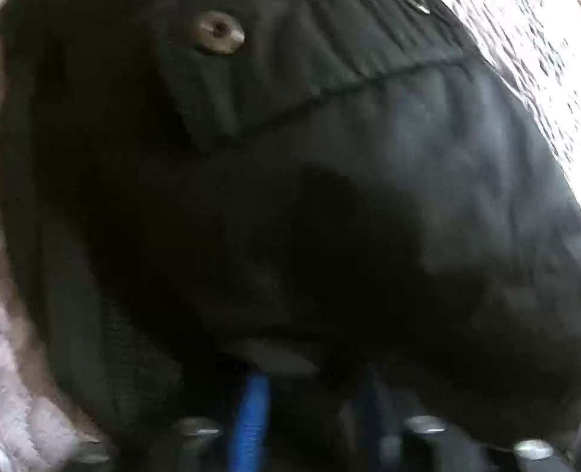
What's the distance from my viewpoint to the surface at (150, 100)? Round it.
Roughly 9cm from the viewpoint.
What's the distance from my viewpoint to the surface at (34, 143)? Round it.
Roughly 9cm from the viewpoint.
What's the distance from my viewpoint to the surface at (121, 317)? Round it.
Roughly 10cm from the viewpoint.
